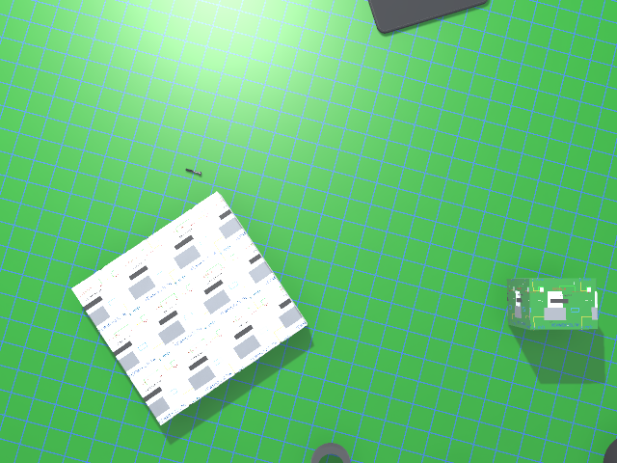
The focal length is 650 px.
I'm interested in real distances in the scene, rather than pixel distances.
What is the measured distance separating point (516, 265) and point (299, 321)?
0.928 feet

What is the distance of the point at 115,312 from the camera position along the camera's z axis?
2.547 feet

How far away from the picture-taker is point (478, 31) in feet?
2.727

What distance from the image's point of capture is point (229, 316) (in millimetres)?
774

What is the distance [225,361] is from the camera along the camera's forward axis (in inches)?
30.33

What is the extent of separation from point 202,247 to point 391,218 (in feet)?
0.779

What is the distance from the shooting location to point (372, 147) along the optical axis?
0.822m

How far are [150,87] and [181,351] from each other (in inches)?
13.22

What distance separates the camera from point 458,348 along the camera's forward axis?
803 mm

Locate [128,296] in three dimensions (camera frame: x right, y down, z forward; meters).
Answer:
(-0.214, 0.078, 0.778)

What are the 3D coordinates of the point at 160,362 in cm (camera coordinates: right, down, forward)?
(-17.5, 15.5, 77.1)

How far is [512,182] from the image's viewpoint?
817 millimetres

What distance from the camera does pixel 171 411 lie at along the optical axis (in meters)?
0.767

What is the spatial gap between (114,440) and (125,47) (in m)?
0.493

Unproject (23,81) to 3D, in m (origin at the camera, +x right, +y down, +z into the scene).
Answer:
(-0.363, -0.191, 0.835)

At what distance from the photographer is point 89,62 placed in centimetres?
83.5

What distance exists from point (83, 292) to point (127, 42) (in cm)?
32.2

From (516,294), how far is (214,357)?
0.368 meters
